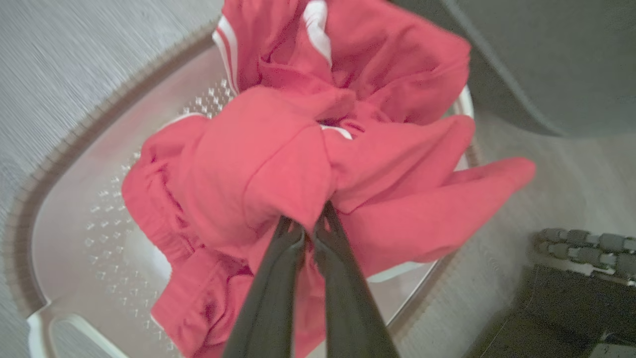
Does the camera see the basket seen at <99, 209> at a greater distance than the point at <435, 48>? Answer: Yes.
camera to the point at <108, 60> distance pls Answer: 28.6 centimeters or so.
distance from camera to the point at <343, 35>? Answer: It's 16.1 centimeters away.
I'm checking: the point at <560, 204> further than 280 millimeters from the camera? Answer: Yes.
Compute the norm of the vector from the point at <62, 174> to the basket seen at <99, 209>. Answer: It comes to 4.6 centimeters.
